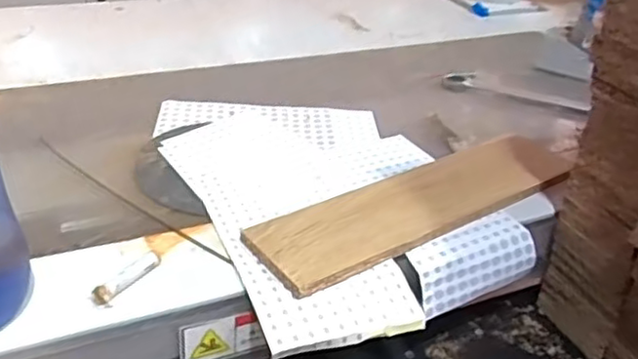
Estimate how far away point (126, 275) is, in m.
0.536
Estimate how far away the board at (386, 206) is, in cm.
66.2
